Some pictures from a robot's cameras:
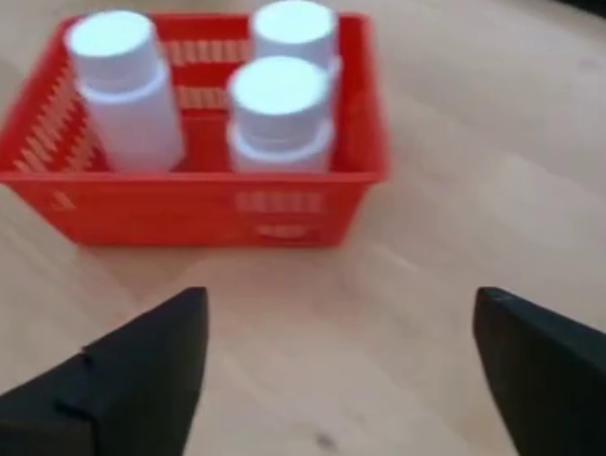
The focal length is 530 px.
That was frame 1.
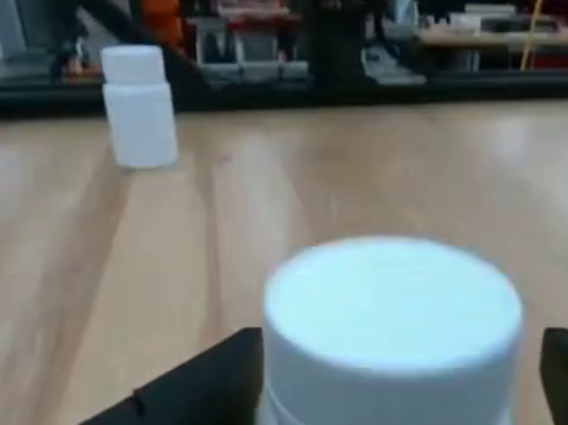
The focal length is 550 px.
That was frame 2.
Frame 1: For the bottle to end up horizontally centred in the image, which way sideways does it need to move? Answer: right
